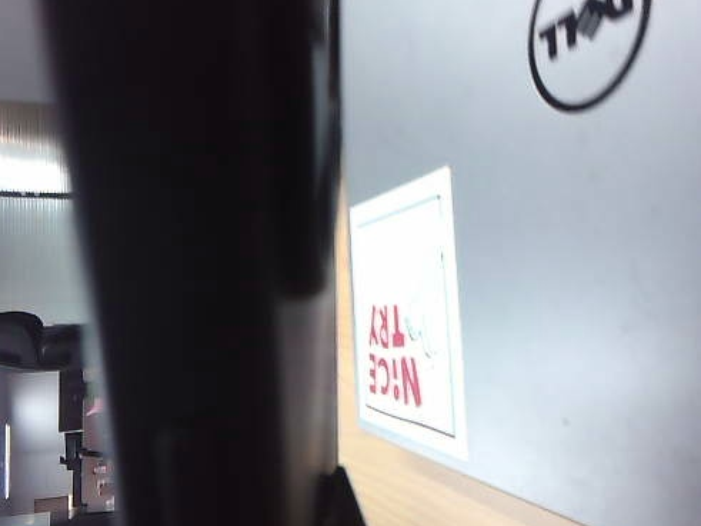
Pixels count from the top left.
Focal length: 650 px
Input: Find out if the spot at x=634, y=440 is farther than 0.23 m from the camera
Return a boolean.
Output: False
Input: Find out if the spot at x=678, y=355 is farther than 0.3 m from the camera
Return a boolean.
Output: False
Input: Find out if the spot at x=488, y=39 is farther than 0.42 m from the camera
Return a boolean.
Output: False
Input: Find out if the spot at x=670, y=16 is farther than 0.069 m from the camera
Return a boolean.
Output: True
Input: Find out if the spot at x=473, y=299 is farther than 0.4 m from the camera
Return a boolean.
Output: False
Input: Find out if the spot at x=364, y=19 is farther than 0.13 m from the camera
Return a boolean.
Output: True
